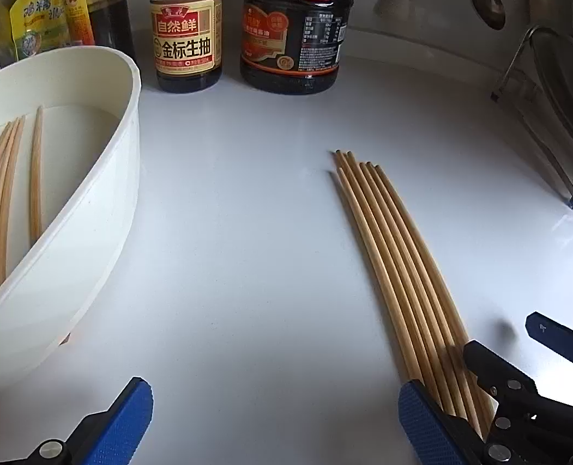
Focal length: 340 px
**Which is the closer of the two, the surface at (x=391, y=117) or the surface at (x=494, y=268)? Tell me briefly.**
Going with the surface at (x=494, y=268).

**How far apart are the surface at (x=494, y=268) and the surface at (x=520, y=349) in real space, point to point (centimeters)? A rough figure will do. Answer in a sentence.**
That's roughly 6 cm.

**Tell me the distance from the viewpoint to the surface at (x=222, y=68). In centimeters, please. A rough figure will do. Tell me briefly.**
About 34 cm.

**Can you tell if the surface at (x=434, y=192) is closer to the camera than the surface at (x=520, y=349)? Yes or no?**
no

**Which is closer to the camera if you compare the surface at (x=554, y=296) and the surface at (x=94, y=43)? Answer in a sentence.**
The surface at (x=554, y=296) is in front.

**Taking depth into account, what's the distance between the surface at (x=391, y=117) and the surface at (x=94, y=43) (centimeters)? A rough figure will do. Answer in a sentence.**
My estimate is 30 cm.

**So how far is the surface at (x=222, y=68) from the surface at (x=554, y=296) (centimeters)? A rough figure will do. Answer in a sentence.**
They're about 40 cm apart.

